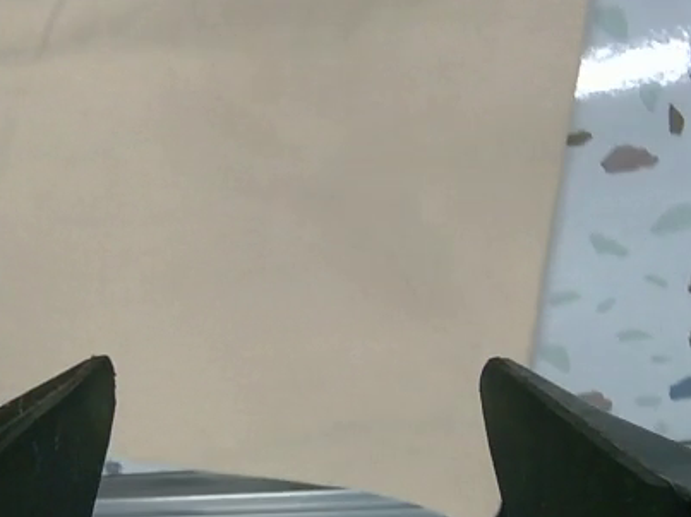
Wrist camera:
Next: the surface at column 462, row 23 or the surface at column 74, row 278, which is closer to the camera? The surface at column 462, row 23
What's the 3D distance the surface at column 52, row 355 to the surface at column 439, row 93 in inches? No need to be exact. 10in
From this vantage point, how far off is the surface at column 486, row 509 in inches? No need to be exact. 15in
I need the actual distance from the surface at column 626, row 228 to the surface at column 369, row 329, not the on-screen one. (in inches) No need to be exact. 5in
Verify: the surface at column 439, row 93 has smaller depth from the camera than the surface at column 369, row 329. Yes
